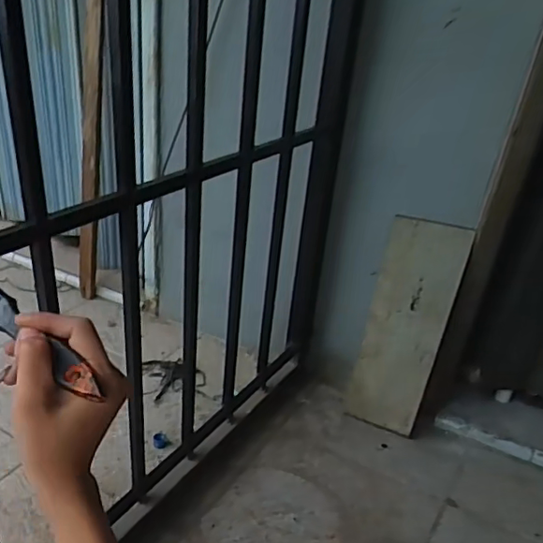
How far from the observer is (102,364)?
322mm

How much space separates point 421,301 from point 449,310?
0.045m

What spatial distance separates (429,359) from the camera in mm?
936

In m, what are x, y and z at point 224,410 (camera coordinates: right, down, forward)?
(-0.078, 0.232, 0.890)

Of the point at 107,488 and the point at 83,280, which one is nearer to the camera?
the point at 107,488

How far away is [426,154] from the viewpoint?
35.50 inches

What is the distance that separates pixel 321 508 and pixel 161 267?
630 millimetres

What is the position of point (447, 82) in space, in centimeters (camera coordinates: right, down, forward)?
(23.4, -24.5, 86.1)

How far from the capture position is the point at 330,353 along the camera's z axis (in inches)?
41.74

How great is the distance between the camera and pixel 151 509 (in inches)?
28.73

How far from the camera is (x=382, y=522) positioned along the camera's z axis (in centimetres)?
81.2

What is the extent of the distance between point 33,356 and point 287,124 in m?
0.591

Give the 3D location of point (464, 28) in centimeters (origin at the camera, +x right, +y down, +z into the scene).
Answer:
(24.2, -30.0, 83.1)

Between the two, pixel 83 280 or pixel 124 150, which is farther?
pixel 83 280

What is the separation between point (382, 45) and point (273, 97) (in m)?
0.188

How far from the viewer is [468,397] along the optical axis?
1043mm

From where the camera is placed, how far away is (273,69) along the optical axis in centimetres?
80.3

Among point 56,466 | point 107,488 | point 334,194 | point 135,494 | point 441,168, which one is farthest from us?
point 334,194

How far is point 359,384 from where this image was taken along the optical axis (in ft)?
3.337

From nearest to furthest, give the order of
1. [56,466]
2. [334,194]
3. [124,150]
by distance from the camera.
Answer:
[56,466]
[124,150]
[334,194]

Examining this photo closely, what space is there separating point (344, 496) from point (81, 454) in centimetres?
62.6

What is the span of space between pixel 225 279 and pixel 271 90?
0.845ft

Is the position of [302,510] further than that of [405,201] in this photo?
No
